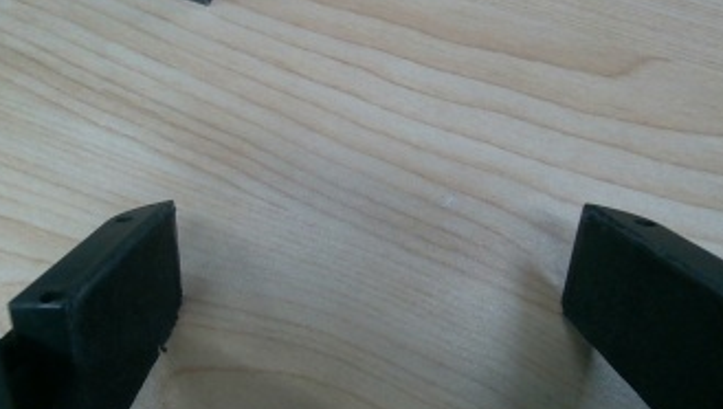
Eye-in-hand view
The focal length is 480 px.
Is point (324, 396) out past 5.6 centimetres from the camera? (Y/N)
Y

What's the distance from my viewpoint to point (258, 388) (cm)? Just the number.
9.2

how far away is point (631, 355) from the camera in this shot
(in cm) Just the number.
7.7

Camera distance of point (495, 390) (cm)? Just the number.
9.6

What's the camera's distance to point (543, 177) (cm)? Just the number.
11.9

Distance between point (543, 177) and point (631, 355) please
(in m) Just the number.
0.052

